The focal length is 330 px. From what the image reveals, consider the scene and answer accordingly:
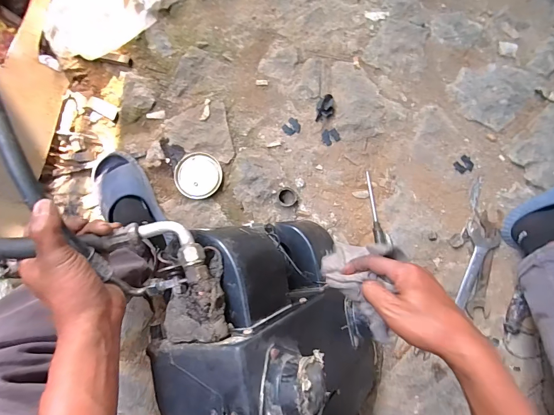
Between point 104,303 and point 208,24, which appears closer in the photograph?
point 104,303

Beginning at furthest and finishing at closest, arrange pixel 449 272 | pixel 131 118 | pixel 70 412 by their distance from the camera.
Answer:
pixel 131 118 > pixel 449 272 > pixel 70 412

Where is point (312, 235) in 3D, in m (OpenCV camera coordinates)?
(0.063, 0.049, 0.577)

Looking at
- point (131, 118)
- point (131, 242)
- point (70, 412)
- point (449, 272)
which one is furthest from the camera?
point (131, 118)

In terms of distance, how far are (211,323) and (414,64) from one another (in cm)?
71.6

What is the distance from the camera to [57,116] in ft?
2.542

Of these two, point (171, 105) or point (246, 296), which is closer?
point (246, 296)

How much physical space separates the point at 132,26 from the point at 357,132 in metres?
0.588

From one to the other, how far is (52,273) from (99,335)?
7.1 centimetres

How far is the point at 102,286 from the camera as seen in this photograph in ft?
1.054

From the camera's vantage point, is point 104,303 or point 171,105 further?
point 171,105

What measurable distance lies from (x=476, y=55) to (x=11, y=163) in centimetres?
87.5

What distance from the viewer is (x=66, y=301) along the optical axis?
29.5cm

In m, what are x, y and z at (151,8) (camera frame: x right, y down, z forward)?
(-0.301, -0.477, 0.794)

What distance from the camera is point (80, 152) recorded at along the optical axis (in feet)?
2.587

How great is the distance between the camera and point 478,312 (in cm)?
69.9

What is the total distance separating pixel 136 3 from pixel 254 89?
0.345m

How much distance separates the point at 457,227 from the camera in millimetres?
720

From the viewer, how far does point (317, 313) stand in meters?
0.465

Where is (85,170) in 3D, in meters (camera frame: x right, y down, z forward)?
(-0.453, -0.087, 0.783)

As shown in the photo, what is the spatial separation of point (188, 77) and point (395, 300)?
2.239ft

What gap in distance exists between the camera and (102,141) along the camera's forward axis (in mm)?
778

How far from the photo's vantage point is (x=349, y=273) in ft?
1.282
